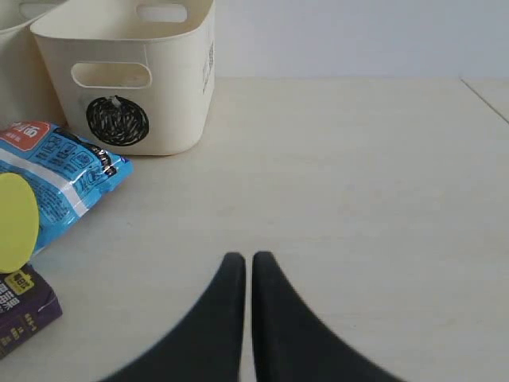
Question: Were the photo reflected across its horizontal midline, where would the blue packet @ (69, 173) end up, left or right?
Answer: Left.

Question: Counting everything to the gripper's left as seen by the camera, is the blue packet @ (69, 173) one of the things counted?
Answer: Yes.

